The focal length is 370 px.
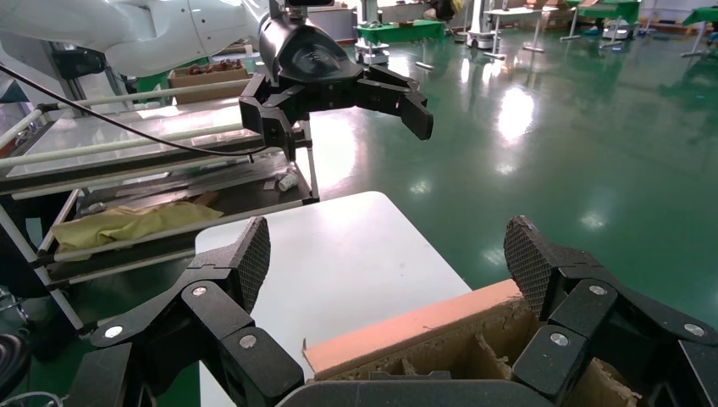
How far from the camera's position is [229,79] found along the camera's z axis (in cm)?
168.0

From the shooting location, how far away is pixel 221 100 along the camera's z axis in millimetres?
1599

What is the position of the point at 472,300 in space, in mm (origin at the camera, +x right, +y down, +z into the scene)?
(136, 113, 450)

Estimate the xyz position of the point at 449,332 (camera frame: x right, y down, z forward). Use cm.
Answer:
(9.8, 14.0, 41.3)

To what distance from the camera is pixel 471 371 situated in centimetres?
42.5

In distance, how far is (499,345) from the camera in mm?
441

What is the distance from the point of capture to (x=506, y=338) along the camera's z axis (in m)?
0.44

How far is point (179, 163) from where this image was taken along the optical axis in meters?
1.27

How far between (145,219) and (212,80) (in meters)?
0.73

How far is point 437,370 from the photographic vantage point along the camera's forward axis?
1.372 feet

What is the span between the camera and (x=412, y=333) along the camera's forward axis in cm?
40.8

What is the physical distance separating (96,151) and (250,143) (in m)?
0.46

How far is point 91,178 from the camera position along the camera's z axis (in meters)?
1.16

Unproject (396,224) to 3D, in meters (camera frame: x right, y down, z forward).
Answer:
(0.101, 0.048, 1.065)

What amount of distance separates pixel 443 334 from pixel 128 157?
46.98 inches

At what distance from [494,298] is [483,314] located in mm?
29

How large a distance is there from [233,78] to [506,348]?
1.64 metres
